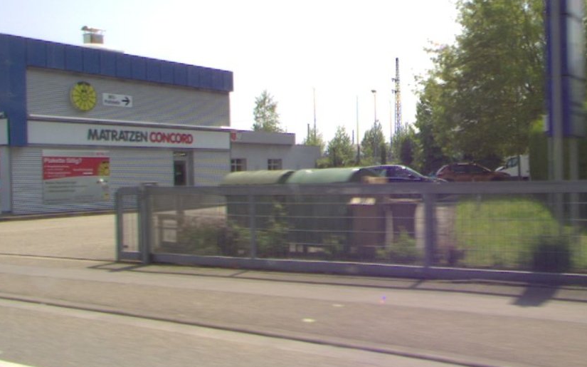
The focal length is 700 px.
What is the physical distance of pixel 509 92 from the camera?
106 feet

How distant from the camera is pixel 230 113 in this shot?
37.1 m

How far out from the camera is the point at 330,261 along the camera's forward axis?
1034cm

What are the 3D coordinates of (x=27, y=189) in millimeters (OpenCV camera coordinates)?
(-9931, 231, 28423)

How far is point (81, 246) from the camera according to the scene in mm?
15783

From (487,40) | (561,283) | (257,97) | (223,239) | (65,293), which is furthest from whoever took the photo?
(257,97)

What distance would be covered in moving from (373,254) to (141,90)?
24069 mm

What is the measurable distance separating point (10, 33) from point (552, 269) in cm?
2454

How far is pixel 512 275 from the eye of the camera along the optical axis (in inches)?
330

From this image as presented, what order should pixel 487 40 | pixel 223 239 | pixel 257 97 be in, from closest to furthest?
pixel 223 239 < pixel 487 40 < pixel 257 97

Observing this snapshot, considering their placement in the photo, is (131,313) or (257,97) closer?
(131,313)

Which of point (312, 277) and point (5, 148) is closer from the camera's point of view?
point (312, 277)

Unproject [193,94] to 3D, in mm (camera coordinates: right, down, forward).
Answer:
(-4711, -4182, 35110)

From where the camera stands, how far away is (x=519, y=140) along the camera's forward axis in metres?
33.9

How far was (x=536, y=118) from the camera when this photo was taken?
29516 millimetres

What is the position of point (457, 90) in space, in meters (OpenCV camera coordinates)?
(7.98, -4.35, 33.13)

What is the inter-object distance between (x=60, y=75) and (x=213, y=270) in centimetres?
2070

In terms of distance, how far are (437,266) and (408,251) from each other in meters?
0.53

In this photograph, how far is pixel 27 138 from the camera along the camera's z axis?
28.1m

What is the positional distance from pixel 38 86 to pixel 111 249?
15894 mm

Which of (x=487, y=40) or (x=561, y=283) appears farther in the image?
(x=487, y=40)

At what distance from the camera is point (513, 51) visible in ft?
110

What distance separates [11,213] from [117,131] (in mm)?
5563
